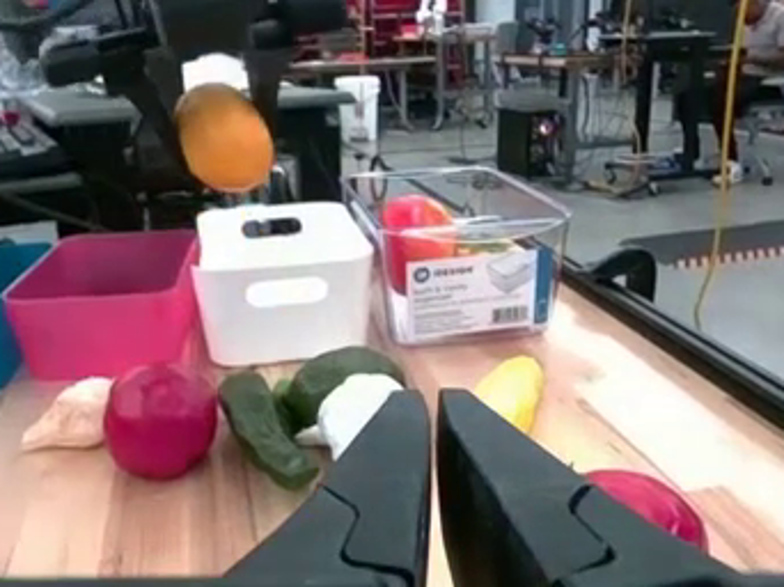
> I want to add a text label beside the yellow-orange lemon-shaped fruit @ (223, 134) on its side away from the gripper. Should it go to the right or left of the yellow-orange lemon-shaped fruit @ (223, 134)?
left
> After a pan to centre the yellow-orange lemon-shaped fruit @ (223, 134) that goes twice as far as needed, on which side of centre does the yellow-orange lemon-shaped fruit @ (223, 134) end up, right or left?
right
